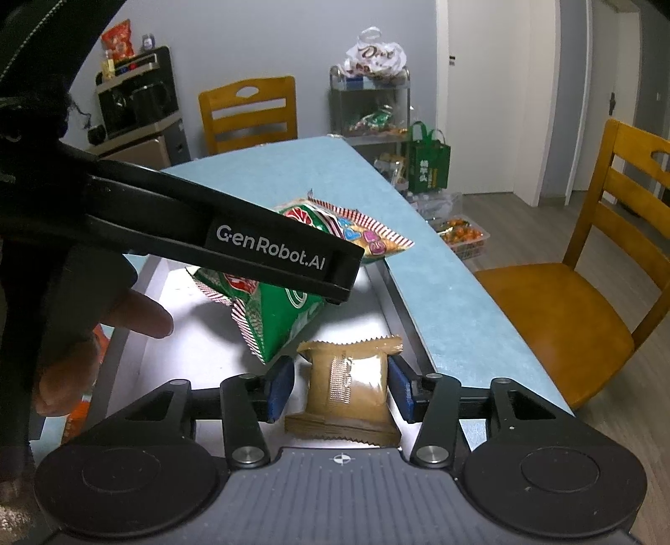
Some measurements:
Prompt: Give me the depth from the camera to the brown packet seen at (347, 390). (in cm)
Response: around 14.7 cm

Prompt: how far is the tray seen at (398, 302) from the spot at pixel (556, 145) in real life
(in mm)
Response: around 2279 mm

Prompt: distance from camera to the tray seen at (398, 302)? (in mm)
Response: around 186 mm

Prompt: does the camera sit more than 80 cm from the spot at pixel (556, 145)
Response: yes

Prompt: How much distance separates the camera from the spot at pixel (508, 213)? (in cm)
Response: around 184.8 cm

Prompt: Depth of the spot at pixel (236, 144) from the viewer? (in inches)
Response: around 48.3 in

